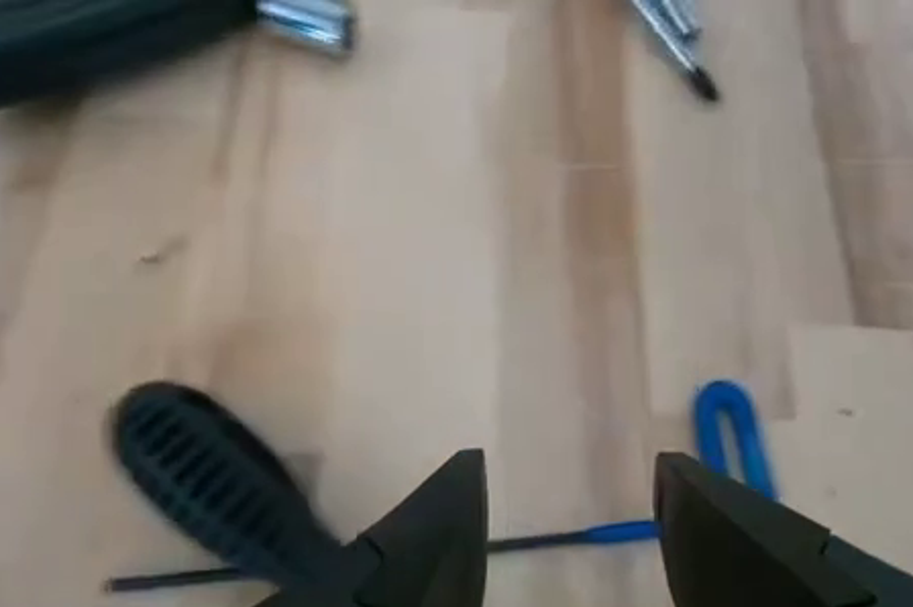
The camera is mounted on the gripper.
- Which side edge of the frame is the small black screwdriver at [210, 479] closest to: right or left? Format: JSON
- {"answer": "left"}
- Interpolating halfway from the small black screwdriver at [210, 479] toward the blue T-handle key at [728, 440], is the new point to the left or right of where you started? Format: JSON
- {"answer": "right"}
